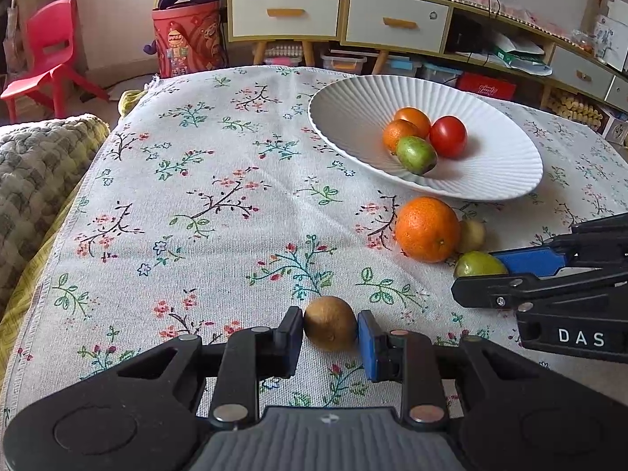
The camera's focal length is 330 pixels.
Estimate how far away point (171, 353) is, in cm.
8.6
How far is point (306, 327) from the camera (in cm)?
14.8
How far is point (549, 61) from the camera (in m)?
1.046
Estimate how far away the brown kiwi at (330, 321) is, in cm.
15.3
